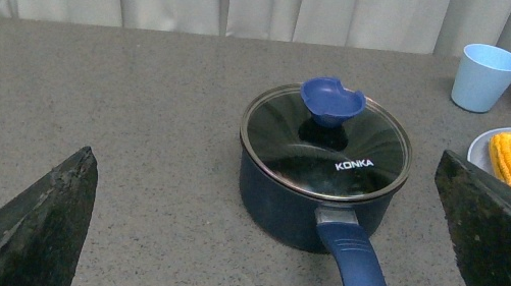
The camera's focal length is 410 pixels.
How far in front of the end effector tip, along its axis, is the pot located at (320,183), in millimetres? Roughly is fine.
Measured along the approach axis, the fingertips are short of the pot located at (320,183) by 182 millimetres.
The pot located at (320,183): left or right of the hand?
Aligning the TCP with the pot located at (320,183) requires a shift to the right.
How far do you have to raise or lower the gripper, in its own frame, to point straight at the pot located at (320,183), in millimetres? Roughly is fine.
In the wrist camera image, the vertical offset of the pot located at (320,183) from the gripper's pointing line is 179 millimetres down.
